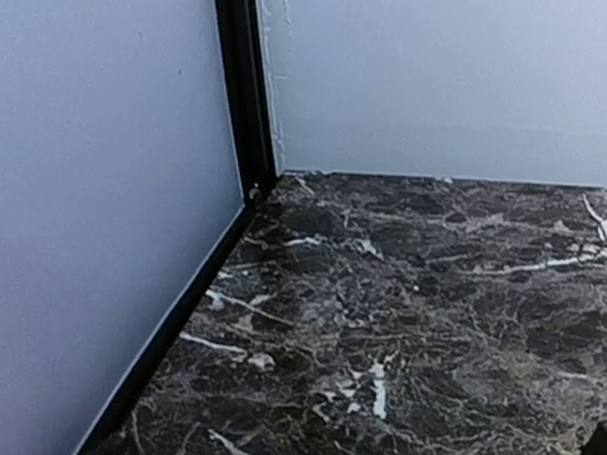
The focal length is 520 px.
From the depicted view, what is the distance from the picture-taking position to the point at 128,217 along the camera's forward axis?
0.34 m

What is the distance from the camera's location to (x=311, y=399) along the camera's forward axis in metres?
0.27

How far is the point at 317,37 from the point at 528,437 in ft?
1.25

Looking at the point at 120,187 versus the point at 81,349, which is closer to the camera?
the point at 81,349

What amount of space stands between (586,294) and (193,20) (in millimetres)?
369

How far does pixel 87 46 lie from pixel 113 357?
0.20 m

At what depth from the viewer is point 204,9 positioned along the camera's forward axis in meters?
0.42

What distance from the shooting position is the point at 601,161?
438 mm

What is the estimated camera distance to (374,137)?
498 mm

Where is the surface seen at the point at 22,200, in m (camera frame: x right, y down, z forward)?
(-0.148, -0.011, 0.247)

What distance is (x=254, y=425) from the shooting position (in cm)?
26.2

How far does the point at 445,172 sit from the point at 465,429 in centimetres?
30.2

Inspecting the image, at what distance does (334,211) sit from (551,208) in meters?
0.18

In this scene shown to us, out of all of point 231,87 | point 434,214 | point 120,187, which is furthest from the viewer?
point 231,87

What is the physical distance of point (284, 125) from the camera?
1.713 ft

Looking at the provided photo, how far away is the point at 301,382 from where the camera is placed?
0.935 ft

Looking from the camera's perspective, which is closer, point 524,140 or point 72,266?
point 72,266

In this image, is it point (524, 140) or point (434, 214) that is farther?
point (524, 140)

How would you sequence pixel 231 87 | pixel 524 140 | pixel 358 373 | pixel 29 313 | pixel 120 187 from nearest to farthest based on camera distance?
1. pixel 29 313
2. pixel 358 373
3. pixel 120 187
4. pixel 524 140
5. pixel 231 87

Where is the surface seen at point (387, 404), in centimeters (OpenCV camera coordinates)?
(4.3, 9.4, 26.4)

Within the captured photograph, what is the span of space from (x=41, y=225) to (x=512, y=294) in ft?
0.95

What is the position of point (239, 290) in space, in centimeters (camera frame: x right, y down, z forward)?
(-4.5, 4.4, 36.0)

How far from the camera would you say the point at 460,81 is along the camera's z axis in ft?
1.46
